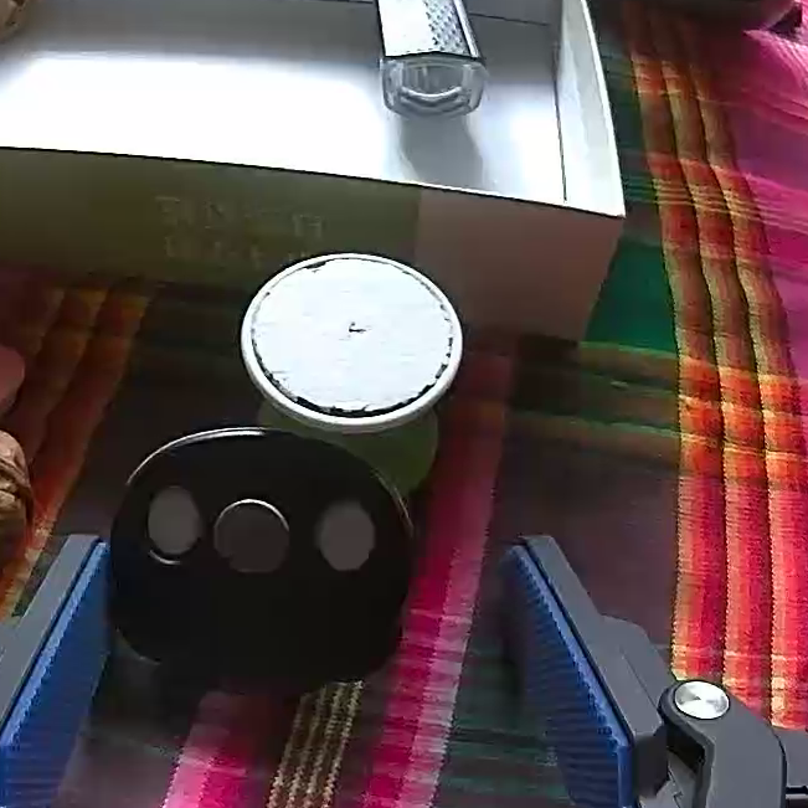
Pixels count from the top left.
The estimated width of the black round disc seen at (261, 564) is 4.5cm.
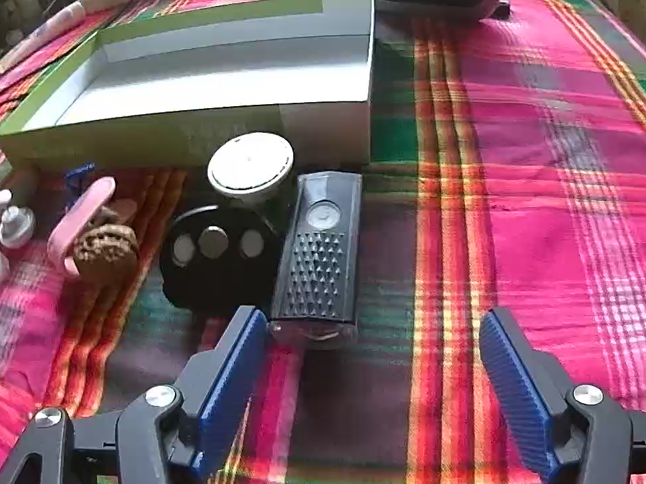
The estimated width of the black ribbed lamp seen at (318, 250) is 2.5cm.
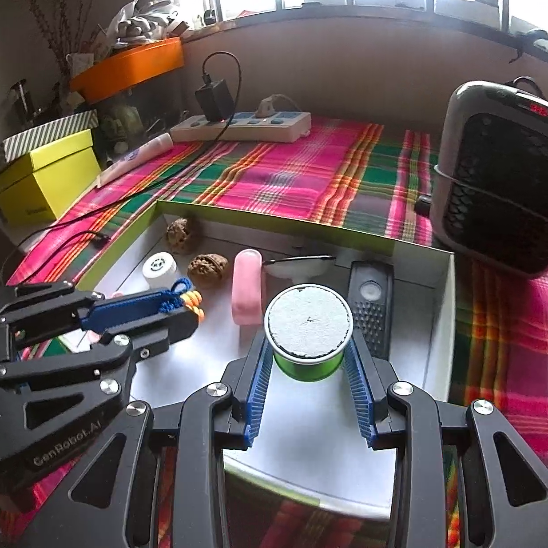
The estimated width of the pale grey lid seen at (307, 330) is 3.2cm.
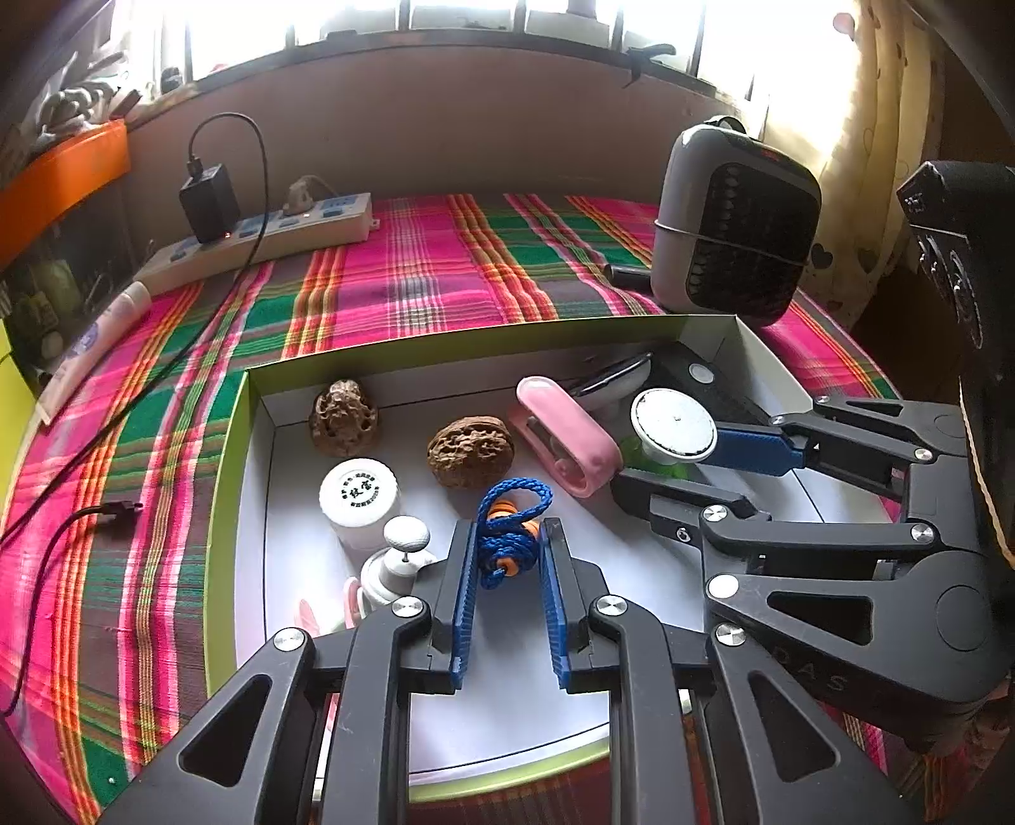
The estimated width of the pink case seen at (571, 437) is 2.5cm.
